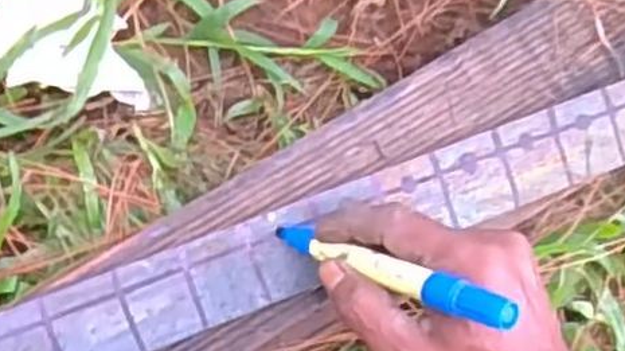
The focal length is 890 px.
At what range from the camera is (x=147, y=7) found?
21.76 inches

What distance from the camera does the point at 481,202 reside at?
0.53 m

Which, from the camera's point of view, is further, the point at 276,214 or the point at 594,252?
the point at 594,252

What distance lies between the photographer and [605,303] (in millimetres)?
565

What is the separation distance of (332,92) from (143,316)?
0.19 meters

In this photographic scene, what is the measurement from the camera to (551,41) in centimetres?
57.0

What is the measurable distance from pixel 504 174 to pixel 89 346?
0.861 ft

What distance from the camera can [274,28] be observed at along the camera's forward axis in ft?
1.86

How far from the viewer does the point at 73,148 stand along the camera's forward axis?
504 mm

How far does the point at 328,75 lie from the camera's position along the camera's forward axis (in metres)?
0.57

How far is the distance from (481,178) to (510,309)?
170mm

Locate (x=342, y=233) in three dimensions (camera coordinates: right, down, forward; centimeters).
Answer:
(1.5, 2.9, 44.6)

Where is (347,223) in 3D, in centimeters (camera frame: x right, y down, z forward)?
(1.7, 2.4, 44.1)

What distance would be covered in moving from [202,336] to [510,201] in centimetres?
20.2

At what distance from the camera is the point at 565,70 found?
568 mm

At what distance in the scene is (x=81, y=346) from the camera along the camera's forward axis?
467 mm

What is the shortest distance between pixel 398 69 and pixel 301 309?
0.581ft

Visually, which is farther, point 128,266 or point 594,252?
point 594,252

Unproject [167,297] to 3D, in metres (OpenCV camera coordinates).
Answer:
(-0.080, 0.067, 0.480)

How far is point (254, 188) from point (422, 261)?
13.3 cm
